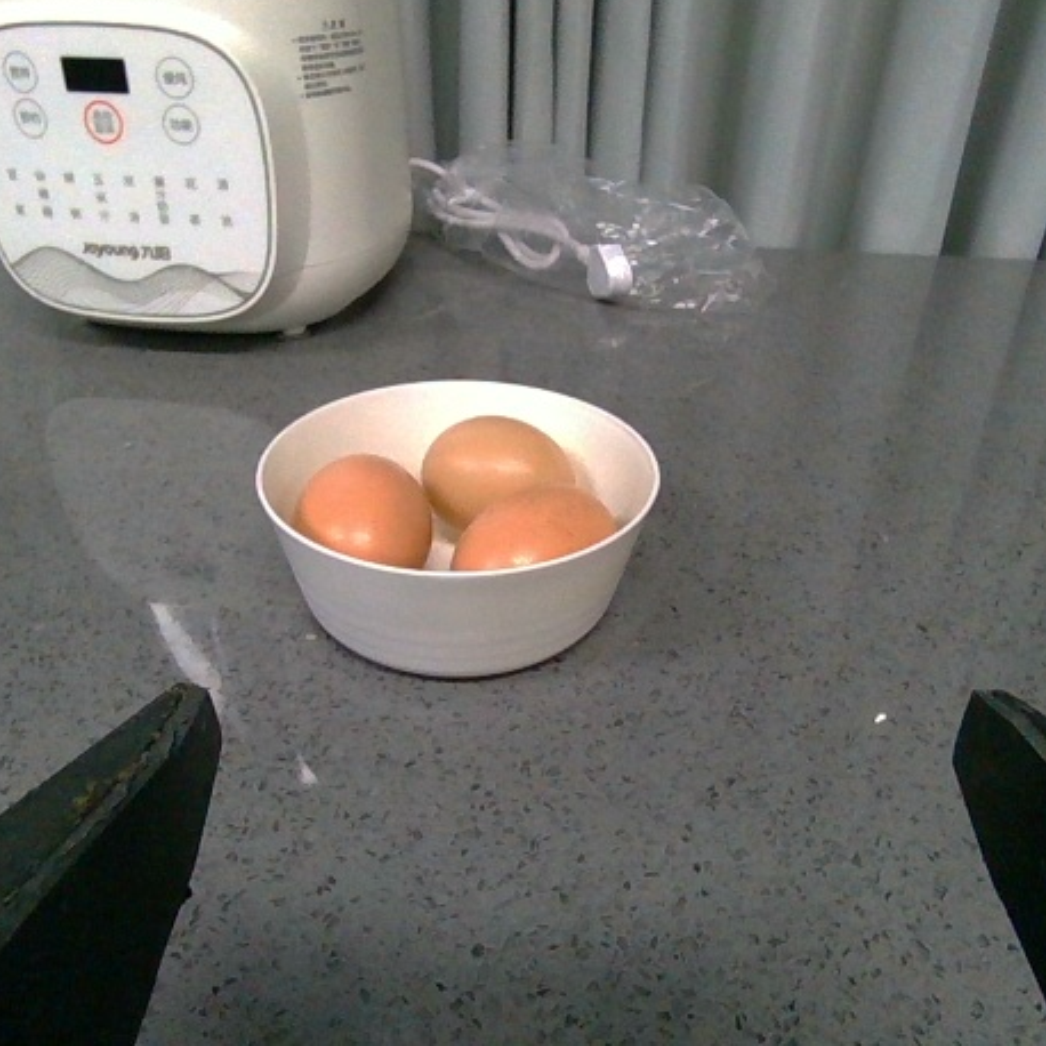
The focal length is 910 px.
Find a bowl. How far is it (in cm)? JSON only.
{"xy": [437, 622], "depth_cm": 23.6}
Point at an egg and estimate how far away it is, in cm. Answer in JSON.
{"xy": [361, 508], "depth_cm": 26.3}
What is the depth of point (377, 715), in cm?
24.7
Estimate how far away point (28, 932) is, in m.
0.069
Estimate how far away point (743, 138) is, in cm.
66.4
